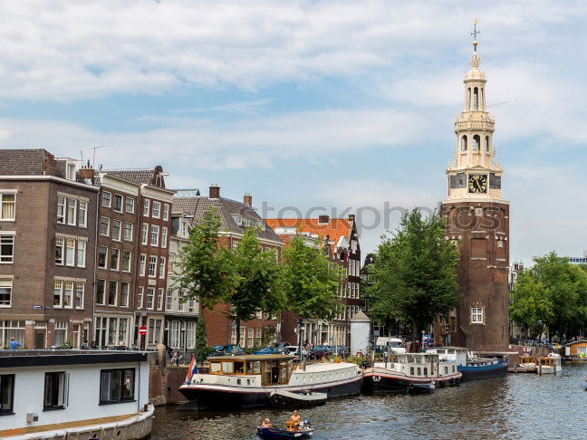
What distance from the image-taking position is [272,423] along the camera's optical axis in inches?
2257

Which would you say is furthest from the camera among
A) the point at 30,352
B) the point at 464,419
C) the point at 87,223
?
the point at 87,223

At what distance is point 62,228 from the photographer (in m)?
71.7

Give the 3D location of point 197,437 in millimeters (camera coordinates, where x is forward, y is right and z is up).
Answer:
(50369, -5112, -11692)

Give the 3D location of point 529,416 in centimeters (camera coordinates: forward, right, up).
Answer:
(6621, 1697, -1412)

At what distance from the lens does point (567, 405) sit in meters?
75.0

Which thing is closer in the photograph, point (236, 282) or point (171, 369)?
point (171, 369)

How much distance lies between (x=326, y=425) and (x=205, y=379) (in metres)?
10.5

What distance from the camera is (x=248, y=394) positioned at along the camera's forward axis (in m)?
63.9

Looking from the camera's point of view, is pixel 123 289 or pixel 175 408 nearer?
pixel 175 408

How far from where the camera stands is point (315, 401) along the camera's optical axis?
68.0 meters

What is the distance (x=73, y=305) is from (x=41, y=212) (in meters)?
7.91

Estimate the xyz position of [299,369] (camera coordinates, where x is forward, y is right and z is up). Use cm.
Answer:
(7190, 47, -1156)

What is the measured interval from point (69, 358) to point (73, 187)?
30599mm

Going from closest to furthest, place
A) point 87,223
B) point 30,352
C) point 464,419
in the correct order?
point 30,352, point 464,419, point 87,223

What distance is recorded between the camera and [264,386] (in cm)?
6522

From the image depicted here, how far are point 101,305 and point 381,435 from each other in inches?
1241

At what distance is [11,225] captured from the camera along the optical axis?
6991cm

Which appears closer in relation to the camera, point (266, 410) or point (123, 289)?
point (266, 410)

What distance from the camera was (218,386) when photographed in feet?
206

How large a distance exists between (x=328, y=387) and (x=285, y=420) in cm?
1462

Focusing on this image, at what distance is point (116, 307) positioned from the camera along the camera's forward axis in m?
78.5

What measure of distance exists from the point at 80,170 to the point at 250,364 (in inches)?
880
